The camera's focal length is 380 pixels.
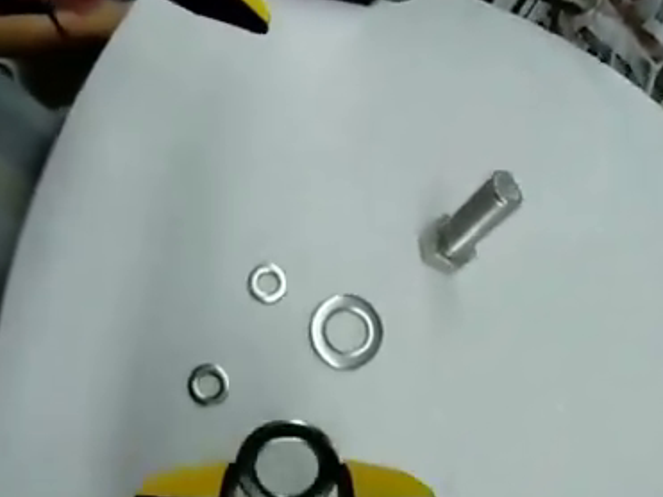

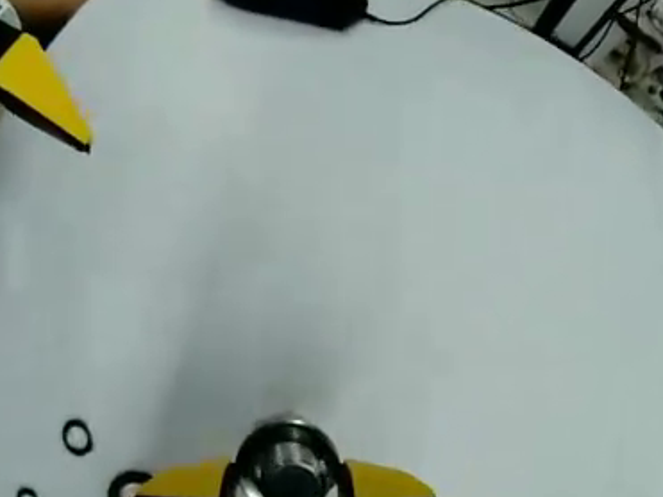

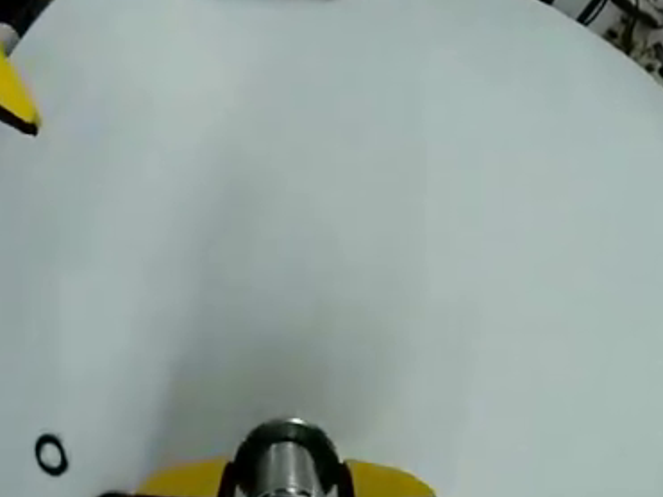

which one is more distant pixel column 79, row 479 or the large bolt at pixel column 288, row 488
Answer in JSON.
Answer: {"value": "pixel column 79, row 479"}
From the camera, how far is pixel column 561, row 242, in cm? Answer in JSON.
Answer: {"value_cm": 17.2}
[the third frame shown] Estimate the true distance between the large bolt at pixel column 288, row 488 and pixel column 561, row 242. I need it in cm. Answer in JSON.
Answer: {"value_cm": 17.5}
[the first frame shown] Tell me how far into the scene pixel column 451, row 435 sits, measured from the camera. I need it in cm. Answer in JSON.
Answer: {"value_cm": 17.2}
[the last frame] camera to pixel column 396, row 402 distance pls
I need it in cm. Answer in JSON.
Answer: {"value_cm": 13.7}
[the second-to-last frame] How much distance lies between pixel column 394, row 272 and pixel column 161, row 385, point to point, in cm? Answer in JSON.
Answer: {"value_cm": 12.3}
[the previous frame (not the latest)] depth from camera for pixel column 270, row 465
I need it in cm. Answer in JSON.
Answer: {"value_cm": 9.6}
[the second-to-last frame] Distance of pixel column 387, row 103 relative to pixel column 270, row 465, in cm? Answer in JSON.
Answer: {"value_cm": 20.2}
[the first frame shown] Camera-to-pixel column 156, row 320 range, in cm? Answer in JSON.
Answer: {"value_cm": 16.5}
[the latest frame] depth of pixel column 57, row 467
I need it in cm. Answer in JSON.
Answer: {"value_cm": 10.8}
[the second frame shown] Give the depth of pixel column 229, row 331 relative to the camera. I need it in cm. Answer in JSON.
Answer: {"value_cm": 16.4}
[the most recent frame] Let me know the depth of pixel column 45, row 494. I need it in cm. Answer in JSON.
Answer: {"value_cm": 10.2}
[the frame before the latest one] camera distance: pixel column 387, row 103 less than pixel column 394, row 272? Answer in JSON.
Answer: {"value": false}
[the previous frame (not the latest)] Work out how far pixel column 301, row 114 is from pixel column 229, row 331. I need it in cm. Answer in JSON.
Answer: {"value_cm": 12.4}
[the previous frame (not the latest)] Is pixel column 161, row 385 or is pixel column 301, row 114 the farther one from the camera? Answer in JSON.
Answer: {"value": "pixel column 301, row 114"}
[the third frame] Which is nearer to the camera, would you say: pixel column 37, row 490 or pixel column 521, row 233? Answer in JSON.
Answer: {"value": "pixel column 37, row 490"}
